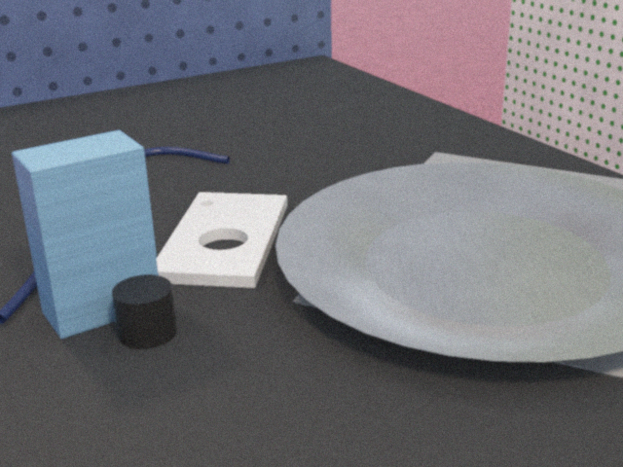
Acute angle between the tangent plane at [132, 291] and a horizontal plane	0 deg
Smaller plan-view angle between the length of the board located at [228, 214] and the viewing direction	8 deg
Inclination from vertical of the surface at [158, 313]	0 deg
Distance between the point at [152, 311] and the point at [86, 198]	0.067 m
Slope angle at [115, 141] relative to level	0 deg
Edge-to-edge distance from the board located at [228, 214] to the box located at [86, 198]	0.005 m
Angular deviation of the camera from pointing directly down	64 deg
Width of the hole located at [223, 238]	0.032 m
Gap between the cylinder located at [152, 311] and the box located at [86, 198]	0.005 m
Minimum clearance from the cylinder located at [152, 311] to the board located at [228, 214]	0.039 m
